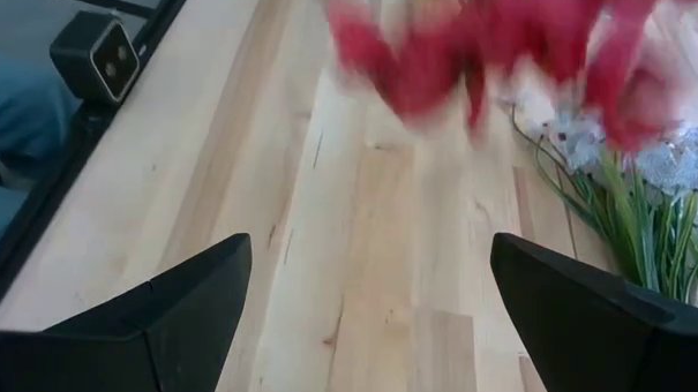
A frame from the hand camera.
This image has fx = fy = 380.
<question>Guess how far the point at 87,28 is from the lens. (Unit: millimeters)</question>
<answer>236</answer>
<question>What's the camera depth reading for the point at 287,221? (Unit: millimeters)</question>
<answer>257</answer>
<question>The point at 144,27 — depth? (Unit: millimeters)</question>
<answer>319</answer>
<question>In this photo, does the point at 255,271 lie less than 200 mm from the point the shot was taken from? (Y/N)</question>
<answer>N</answer>
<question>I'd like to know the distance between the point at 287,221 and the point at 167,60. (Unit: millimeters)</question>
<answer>177</answer>
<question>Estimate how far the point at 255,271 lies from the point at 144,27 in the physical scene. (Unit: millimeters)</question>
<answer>243</answer>
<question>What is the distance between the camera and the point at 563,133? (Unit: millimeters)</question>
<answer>299</answer>
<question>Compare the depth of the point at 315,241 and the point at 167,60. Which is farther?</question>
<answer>point at 167,60</answer>
